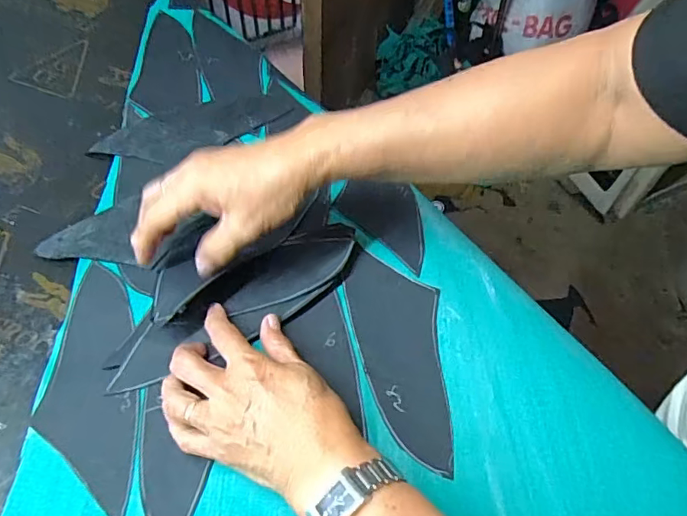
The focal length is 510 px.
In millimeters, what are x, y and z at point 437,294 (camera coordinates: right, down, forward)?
(78, 30, 421)

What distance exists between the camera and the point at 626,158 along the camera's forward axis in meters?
0.32

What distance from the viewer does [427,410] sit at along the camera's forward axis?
37.8 centimetres

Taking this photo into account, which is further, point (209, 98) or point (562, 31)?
point (562, 31)

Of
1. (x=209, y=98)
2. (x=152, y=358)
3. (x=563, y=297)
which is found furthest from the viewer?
(x=563, y=297)

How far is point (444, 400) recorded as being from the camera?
0.38 meters

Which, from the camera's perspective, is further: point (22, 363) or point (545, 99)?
point (22, 363)

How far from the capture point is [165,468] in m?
0.35

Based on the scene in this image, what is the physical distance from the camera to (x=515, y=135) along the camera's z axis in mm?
330

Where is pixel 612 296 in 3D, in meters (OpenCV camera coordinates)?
(0.672, 0.097, 1.282)

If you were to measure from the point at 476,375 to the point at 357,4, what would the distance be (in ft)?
5.83

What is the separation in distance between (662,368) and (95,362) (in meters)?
1.24

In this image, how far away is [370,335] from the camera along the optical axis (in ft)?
1.33

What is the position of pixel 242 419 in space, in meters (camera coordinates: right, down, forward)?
(-0.063, 0.101, 0.323)

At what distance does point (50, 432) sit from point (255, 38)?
5.690 feet

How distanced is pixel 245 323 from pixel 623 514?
0.30m

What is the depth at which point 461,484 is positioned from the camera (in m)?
0.35

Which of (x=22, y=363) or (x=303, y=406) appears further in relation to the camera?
(x=22, y=363)

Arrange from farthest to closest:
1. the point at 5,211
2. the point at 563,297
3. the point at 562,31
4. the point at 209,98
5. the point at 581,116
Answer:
1. the point at 562,31
2. the point at 563,297
3. the point at 209,98
4. the point at 5,211
5. the point at 581,116

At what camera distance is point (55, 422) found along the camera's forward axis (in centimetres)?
36.7

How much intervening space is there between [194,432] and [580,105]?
324 millimetres

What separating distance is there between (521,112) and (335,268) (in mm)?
182

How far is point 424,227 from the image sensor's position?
46.2 centimetres
